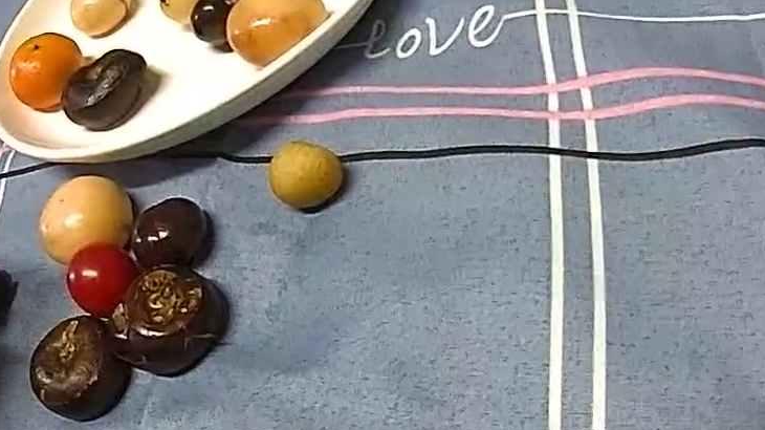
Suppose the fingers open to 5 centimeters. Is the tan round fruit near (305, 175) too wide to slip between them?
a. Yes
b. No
b

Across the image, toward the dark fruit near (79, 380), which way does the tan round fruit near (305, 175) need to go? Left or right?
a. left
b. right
a

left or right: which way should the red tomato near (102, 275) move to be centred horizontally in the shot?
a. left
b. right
b

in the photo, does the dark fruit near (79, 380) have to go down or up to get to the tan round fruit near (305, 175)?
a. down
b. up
b

